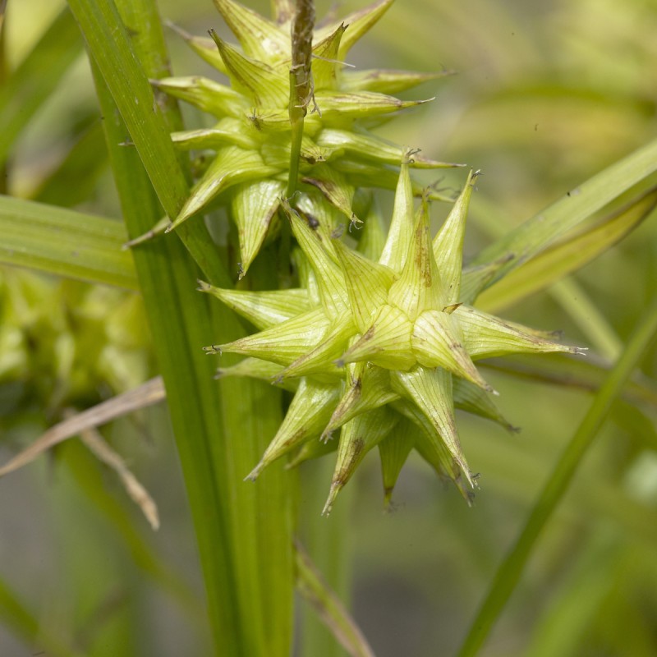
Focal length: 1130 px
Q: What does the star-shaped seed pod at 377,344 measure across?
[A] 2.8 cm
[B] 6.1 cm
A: [A]
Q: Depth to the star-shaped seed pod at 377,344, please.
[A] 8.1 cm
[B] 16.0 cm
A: [A]
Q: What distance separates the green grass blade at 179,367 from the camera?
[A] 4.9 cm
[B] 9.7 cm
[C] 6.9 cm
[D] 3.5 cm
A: [B]
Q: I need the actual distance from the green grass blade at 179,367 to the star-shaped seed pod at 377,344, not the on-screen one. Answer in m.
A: 0.022 m
